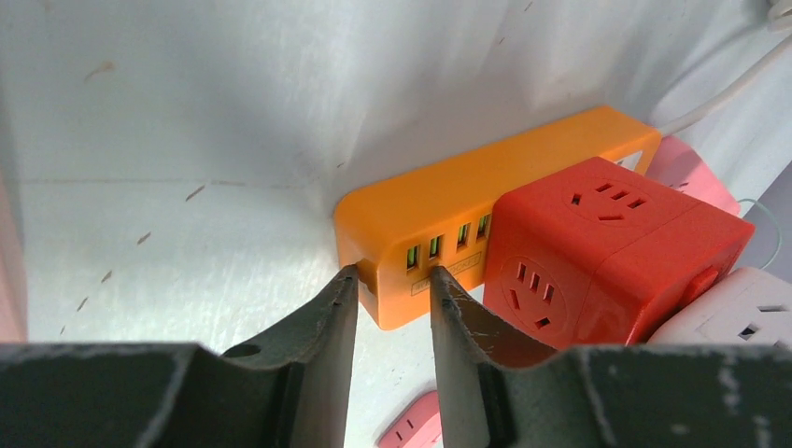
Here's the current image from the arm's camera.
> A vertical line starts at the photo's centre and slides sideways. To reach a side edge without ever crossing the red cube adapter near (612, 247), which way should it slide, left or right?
Left
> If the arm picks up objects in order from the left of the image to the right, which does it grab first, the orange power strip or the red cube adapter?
The orange power strip
